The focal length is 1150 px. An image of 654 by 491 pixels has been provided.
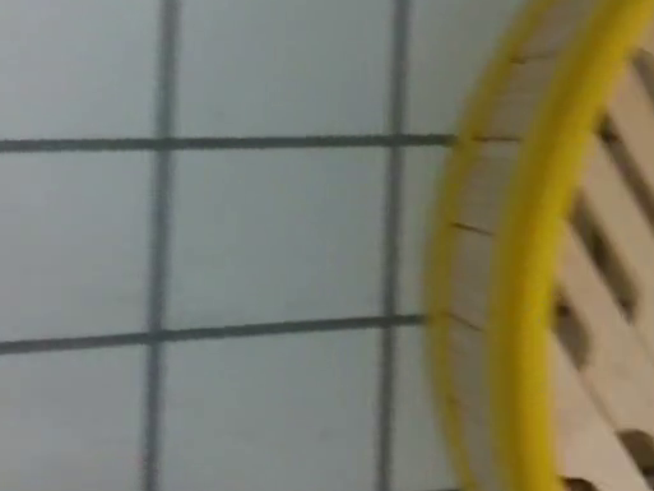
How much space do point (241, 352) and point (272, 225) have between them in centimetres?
2.8

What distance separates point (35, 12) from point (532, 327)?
123 millimetres

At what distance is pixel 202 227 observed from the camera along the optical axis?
9.88 inches

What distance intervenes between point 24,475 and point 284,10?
0.11 meters

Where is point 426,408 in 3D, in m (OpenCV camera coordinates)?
(0.022, 0.037, 0.262)

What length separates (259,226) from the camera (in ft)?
0.83

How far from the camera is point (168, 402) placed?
0.25 m

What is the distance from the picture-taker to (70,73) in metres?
0.24

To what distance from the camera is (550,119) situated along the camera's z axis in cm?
19.5

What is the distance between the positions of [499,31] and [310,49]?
4.3cm

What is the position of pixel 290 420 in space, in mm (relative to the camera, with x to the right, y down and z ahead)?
(-8, 38, 256)

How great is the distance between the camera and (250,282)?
0.830 ft

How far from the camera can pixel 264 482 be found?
10.08 inches

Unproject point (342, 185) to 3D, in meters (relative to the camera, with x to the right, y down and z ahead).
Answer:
(0.003, -0.013, 0.255)

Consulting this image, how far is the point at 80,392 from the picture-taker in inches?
9.81

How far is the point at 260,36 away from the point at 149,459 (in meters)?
0.09

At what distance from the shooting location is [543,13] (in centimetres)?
24.2

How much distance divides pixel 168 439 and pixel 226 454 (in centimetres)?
1.2
